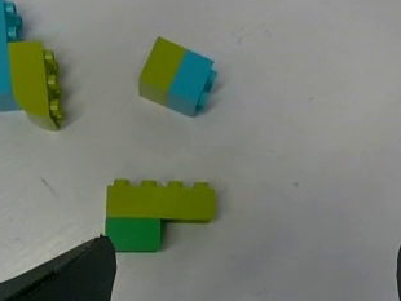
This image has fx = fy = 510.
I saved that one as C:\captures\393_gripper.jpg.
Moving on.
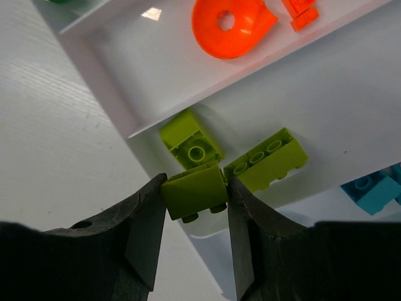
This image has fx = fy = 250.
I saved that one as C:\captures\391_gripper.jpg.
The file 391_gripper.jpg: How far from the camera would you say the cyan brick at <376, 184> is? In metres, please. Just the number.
0.187
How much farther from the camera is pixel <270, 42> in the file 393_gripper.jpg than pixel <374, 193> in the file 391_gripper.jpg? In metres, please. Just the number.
0.181
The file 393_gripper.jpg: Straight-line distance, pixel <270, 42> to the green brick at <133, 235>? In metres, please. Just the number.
0.170
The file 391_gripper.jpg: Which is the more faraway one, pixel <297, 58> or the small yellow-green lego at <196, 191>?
pixel <297, 58>
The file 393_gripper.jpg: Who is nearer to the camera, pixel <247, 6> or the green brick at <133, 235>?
green brick at <133, 235>
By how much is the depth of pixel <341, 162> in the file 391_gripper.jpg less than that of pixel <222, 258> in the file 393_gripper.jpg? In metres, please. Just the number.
0.131
